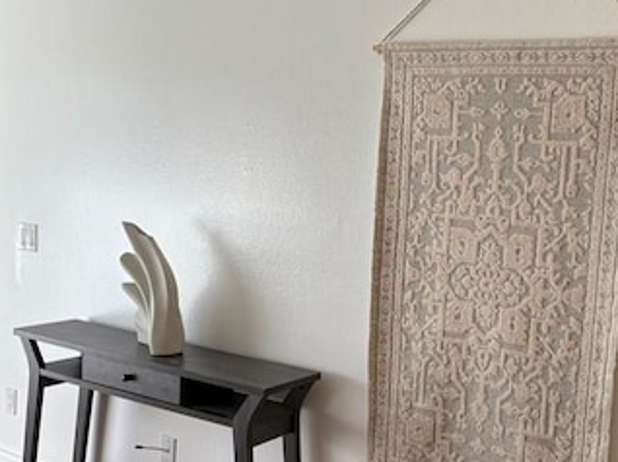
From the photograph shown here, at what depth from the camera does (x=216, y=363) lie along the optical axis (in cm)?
289

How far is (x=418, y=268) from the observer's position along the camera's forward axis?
263 cm

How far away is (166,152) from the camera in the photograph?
128 inches

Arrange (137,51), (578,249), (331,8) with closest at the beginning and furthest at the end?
1. (578,249)
2. (331,8)
3. (137,51)

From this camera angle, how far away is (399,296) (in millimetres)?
2670

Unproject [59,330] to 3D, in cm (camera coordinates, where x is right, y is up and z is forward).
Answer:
(-94, -38, 332)

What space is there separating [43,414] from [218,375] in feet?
4.43

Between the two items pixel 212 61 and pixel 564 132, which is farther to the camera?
pixel 212 61

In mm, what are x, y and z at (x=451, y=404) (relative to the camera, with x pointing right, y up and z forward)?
(416, -507, 2577)

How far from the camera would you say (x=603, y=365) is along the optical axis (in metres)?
2.32

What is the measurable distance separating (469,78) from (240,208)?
94 centimetres

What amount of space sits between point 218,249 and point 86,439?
1.01 m

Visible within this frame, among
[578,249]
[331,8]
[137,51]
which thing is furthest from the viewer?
[137,51]

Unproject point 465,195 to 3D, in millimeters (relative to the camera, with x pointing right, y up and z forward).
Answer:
(442, 100, 2536)

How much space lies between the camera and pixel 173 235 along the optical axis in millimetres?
3254

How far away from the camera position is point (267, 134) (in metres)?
2.98

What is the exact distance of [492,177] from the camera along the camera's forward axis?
2489mm

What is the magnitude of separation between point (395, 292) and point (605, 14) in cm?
96

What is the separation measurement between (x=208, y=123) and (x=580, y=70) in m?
1.31

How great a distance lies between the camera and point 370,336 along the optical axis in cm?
273

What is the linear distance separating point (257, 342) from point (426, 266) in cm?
73

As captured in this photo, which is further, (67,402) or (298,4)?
(67,402)

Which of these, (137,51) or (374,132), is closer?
(374,132)
